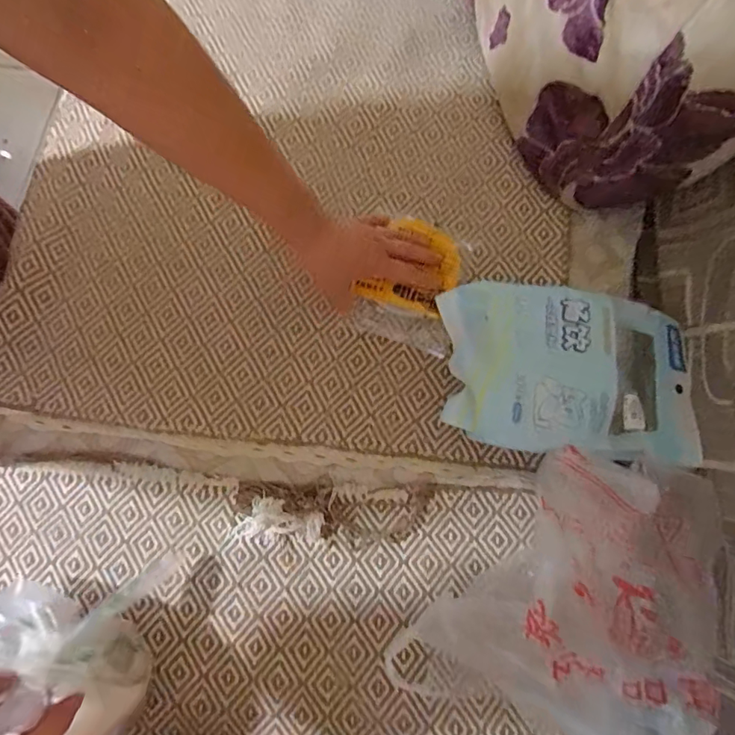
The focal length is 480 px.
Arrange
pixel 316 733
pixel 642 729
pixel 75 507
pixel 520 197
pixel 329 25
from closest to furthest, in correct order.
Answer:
pixel 642 729, pixel 316 733, pixel 75 507, pixel 520 197, pixel 329 25

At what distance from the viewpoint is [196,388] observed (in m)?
0.498

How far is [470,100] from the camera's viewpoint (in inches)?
22.05

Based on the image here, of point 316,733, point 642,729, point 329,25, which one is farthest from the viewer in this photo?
point 329,25

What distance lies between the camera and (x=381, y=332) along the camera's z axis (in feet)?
1.645

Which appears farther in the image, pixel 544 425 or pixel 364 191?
pixel 364 191

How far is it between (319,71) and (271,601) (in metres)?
0.584

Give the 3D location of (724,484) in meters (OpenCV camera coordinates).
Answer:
(0.304, 0.100, 0.410)

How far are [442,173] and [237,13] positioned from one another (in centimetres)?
33.3

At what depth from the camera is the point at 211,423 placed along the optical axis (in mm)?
487

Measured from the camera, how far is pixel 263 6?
1.962 ft

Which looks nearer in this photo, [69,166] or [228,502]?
[228,502]

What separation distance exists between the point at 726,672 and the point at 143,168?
2.396ft

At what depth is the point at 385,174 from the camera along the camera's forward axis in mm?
546

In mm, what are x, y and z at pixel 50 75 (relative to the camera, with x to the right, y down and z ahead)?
(-174, -160, 265)

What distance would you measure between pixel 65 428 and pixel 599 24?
0.623 metres

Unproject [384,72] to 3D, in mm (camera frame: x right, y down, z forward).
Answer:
(20, -350, 570)

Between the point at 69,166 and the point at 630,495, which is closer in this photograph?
the point at 630,495

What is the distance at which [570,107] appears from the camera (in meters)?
0.468

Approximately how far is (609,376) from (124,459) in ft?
1.536

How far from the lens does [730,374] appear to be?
0.422 metres

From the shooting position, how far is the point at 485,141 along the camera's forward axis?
0.549 metres

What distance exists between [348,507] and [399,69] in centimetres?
50.4
